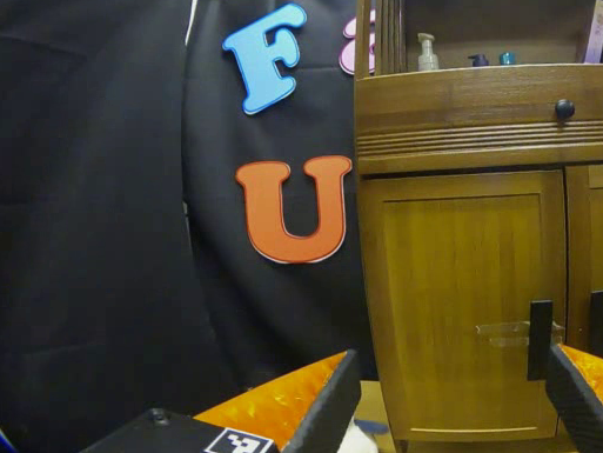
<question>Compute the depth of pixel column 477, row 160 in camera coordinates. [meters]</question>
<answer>0.402</answer>
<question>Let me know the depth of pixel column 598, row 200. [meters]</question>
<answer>0.342</answer>
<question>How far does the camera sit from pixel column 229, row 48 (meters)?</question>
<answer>0.994</answer>
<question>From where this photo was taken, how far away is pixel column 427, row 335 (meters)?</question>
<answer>0.467</answer>
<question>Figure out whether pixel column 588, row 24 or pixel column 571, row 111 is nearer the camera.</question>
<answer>pixel column 571, row 111</answer>
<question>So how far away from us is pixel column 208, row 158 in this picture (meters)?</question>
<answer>1.020</answer>
